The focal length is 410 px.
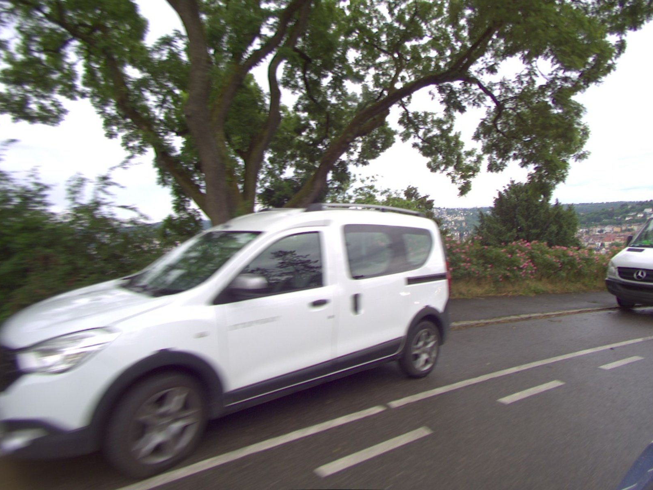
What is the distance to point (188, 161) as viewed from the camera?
949 cm

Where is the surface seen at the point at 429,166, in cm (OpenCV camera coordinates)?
(431, -316, 1675)

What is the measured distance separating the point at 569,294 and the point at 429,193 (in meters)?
31.1

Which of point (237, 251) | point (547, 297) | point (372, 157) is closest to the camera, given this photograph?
point (237, 251)

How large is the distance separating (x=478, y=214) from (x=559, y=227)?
4.34m

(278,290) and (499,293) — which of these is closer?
(278,290)

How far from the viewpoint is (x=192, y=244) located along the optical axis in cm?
387

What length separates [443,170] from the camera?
1648 centimetres

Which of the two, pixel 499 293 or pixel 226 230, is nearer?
pixel 226 230

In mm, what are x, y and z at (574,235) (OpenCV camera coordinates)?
(13418, -498, 21555)

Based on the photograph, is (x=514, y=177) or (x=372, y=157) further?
(x=514, y=177)

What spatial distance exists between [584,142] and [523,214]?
891cm

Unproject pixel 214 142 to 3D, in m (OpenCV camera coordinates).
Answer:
(-2.07, -1.84, 7.58)

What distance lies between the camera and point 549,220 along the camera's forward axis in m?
21.2

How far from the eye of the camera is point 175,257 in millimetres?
3992

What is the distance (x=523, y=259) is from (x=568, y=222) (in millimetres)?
11742

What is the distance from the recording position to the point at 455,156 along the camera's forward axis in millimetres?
16240

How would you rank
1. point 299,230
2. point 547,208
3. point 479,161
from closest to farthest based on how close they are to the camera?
point 299,230 < point 479,161 < point 547,208

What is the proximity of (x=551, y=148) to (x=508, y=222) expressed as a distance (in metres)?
11.9

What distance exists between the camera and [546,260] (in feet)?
38.1

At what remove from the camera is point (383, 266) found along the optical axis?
4191 millimetres

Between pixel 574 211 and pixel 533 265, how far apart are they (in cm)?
1223

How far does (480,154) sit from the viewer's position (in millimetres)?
15071
